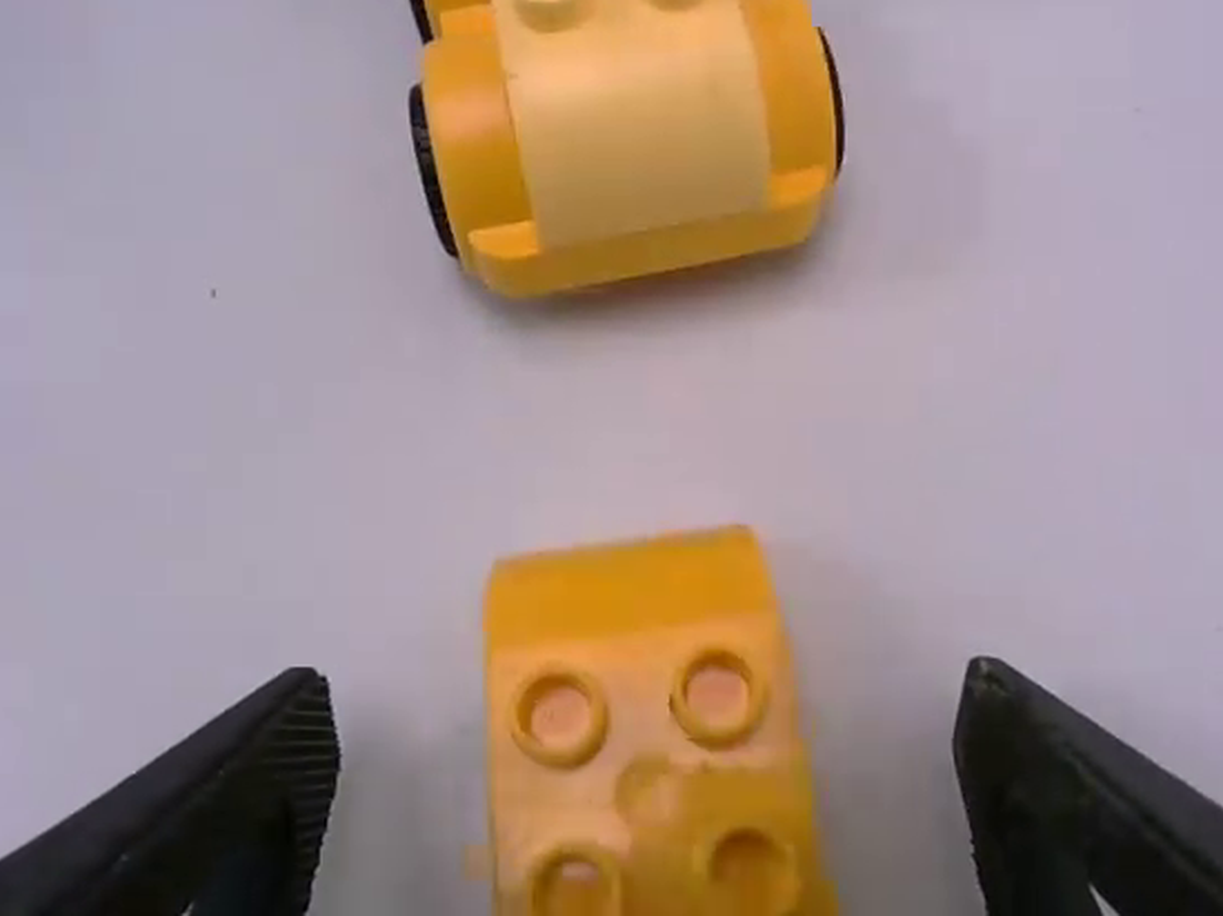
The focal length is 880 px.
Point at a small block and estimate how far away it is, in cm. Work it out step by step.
Pixel: (643, 719)
Endpoints: (487, 727), (799, 721)
Apparent size = sqrt((799 - 487)**2 + (727 - 721)**2) = 312 px
Physical size ~ 3.0 cm
Depth = focal length * physical size / apparent size = 880 * 3.0 / 312 = 8.5 cm
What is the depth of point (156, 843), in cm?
6.2
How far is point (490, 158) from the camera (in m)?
0.11
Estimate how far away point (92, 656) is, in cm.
11.5
